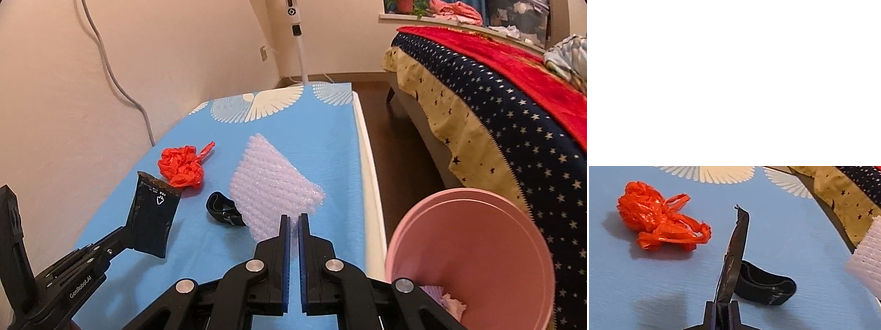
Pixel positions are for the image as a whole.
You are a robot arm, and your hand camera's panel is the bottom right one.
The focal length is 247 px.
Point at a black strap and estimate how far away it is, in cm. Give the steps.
Position in the image: (762, 284)
Opposite edges: (758, 303), (770, 273)
Apparent size = √((770 − 758)² + (303 − 273)²) = 32 px
Actual size ≈ 3.4 cm
Distance = focal length × actual size ÷ apparent size = 247 × 3.4 ÷ 32 = 26.2 cm
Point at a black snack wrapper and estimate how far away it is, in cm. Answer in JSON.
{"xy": [734, 258], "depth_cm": 14.0}
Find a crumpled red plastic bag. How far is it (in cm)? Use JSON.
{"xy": [654, 222], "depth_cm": 25.6}
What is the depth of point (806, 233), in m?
0.39
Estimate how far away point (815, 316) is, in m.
0.24
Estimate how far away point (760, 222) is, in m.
0.38
